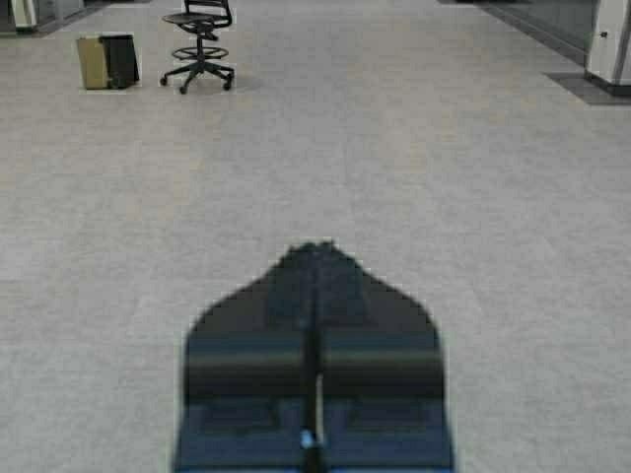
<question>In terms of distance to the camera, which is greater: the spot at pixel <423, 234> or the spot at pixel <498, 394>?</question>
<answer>the spot at pixel <423, 234></answer>
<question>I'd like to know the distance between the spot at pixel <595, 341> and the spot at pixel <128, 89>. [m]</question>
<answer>4.18 m</answer>
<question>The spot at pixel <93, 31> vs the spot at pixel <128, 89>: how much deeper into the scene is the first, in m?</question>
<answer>2.38 m</answer>
